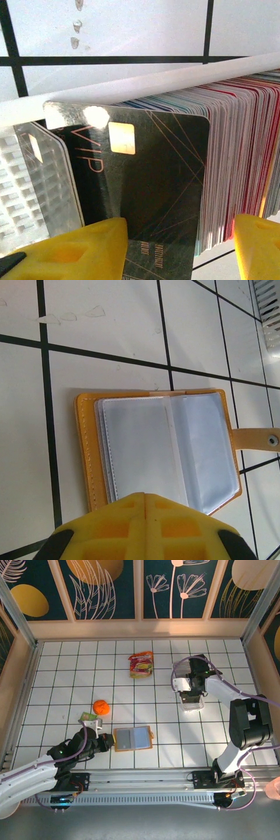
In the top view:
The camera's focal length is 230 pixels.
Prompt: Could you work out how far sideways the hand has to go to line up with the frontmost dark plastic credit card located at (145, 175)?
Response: 0.012 metres left.

